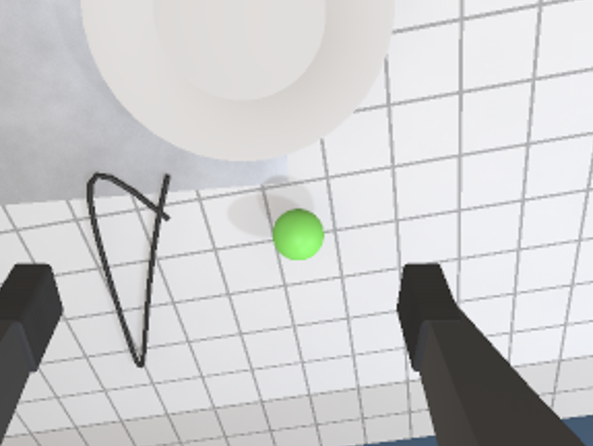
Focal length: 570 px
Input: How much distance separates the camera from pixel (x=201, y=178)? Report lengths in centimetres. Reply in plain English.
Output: Pixel (x=201, y=178) has a depth from the camera of 42 cm.
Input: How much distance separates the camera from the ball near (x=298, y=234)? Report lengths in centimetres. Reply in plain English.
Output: The ball near (x=298, y=234) has a depth from the camera of 41 cm.
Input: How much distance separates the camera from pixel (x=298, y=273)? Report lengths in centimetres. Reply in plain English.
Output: Pixel (x=298, y=273) has a depth from the camera of 48 cm.
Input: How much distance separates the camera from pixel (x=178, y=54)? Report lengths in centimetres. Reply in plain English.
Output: Pixel (x=178, y=54) has a depth from the camera of 37 cm.
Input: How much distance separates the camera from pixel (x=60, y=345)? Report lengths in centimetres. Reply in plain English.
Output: Pixel (x=60, y=345) has a depth from the camera of 52 cm.
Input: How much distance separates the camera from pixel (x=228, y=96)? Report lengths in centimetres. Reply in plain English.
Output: Pixel (x=228, y=96) has a depth from the camera of 38 cm.
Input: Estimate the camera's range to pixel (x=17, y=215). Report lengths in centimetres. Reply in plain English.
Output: The camera sees pixel (x=17, y=215) at a depth of 43 cm.
